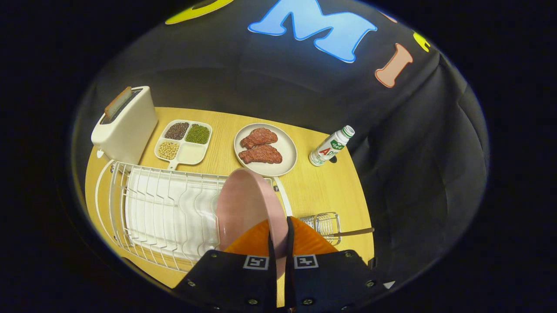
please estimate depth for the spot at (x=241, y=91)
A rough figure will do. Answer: 40 cm
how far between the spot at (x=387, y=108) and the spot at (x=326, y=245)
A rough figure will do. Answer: 75 cm
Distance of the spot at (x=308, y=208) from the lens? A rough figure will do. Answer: 37 cm
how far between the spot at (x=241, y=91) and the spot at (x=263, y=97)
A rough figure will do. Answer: 8 cm
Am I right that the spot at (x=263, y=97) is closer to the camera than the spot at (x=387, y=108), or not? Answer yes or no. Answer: yes
